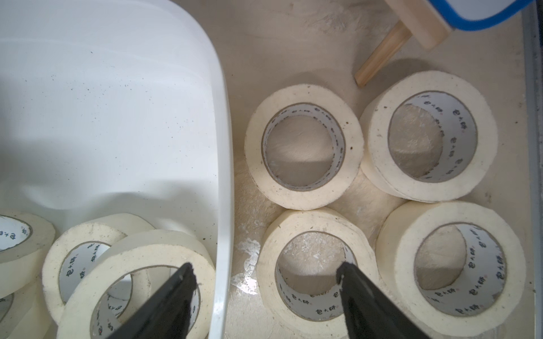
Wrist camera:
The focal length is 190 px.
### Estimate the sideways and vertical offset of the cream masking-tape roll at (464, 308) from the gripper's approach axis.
right by 18.7 centimeters / down by 10.6 centimeters

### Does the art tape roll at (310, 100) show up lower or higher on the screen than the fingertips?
higher

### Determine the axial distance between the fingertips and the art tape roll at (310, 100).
13.2 centimeters

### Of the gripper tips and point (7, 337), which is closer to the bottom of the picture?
point (7, 337)

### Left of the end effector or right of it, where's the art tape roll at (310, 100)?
right

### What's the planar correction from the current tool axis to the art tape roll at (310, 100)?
right by 3.9 centimeters / up by 6.0 centimeters

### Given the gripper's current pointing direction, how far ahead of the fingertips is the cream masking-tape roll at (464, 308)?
4.6 centimeters

